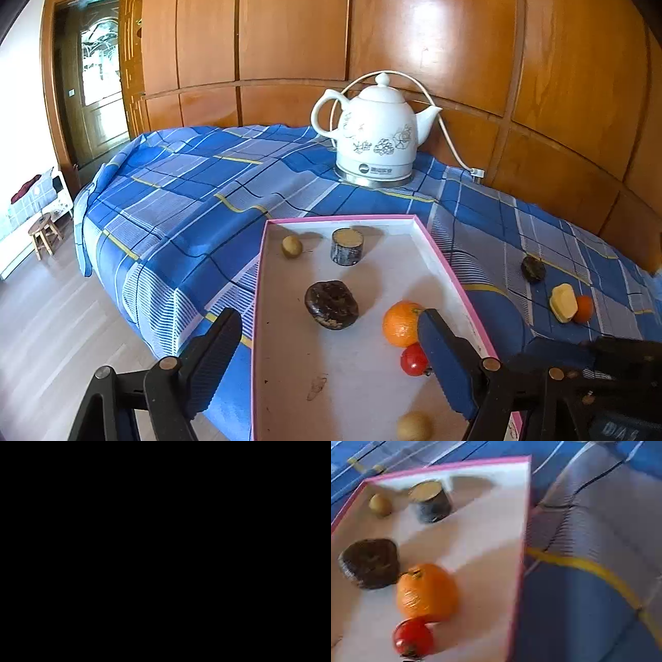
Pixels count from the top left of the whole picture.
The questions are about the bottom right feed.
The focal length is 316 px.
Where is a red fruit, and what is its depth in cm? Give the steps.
Pixel: (413, 637)
Endpoints: (393, 643), (433, 636)
Span in pixels = sqrt((433 - 393)**2 + (643 - 636)**2) = 41 px
Physical span ~ 2.5 cm
Depth = focal length * physical span / span in pixels = 316 * 2.5 / 41 = 19.3 cm
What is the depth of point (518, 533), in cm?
24.9
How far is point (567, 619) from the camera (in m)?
0.175
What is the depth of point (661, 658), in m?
0.155
